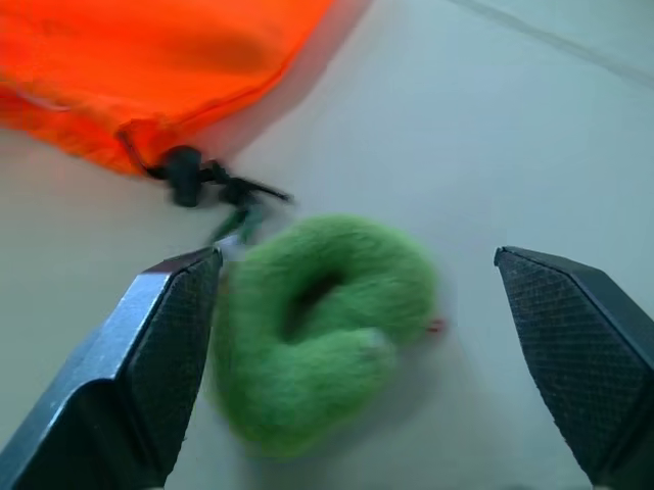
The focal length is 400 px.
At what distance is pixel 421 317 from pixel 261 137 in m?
0.101

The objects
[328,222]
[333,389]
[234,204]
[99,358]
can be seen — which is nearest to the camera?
[99,358]

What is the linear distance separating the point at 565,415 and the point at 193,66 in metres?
0.169

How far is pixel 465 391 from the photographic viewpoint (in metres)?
0.102

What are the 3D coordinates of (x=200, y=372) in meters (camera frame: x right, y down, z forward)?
(-0.024, 0.026, 0.081)

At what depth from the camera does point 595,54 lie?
0.203m

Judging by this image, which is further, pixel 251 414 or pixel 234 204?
pixel 234 204

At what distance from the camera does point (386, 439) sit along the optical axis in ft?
0.323

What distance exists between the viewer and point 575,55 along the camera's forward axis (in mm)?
203

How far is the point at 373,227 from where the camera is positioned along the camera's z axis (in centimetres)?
11.2

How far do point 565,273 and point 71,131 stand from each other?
162 mm

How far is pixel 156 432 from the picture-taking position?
0.211 ft

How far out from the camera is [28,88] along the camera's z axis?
0.145 metres

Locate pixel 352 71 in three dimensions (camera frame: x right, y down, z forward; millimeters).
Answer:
(14, -81, 190)

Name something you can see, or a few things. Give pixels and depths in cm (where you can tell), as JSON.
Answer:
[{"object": "black cord", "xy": [231, 189]}, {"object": "fuzzy lime-green toggle", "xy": [327, 346], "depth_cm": 9.3}]

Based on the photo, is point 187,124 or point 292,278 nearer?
point 292,278

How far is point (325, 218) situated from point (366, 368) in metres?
0.044

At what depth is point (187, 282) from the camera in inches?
3.05
